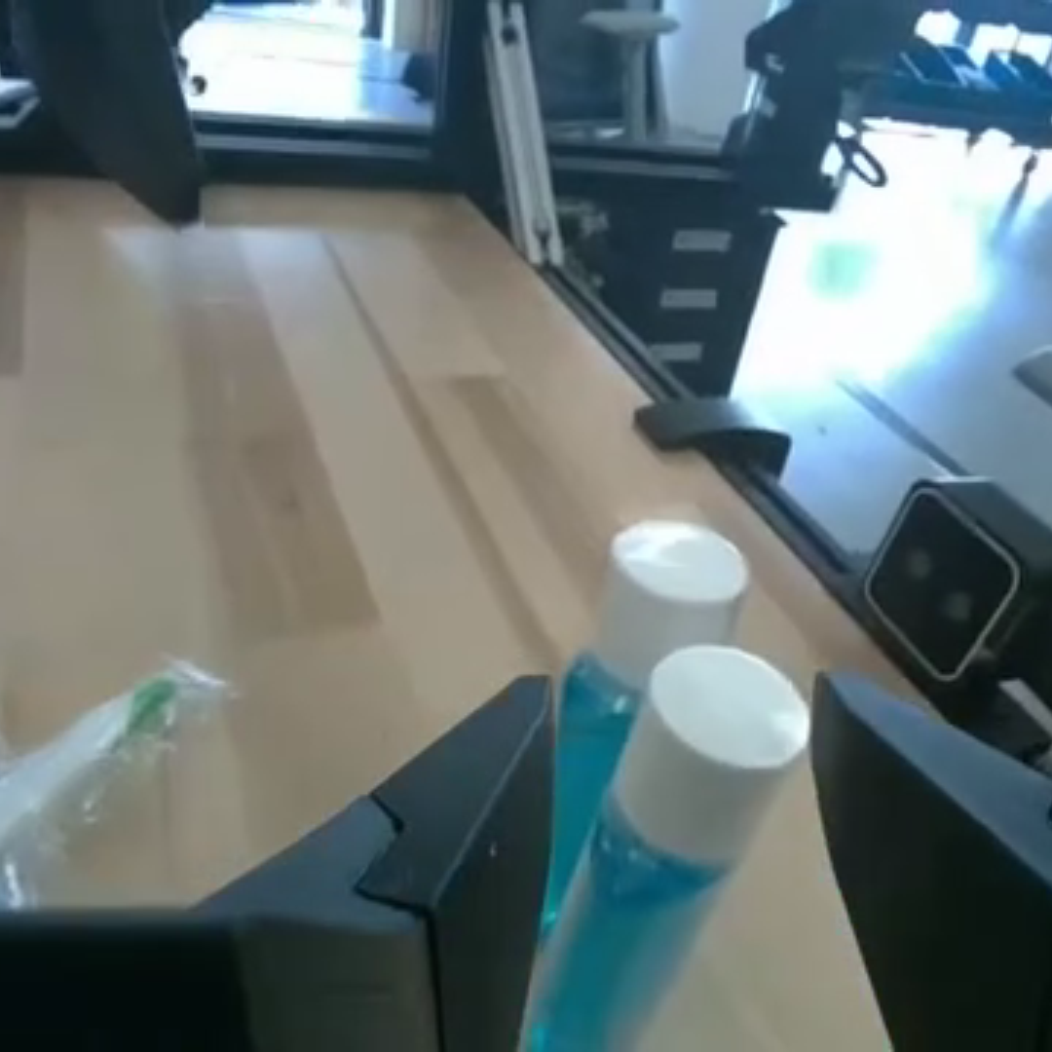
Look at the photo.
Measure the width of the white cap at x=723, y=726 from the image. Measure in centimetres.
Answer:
2.0 cm.
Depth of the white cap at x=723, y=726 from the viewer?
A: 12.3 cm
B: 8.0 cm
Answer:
A: 12.3 cm
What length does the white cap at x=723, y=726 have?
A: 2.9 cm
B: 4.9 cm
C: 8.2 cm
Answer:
A: 2.9 cm
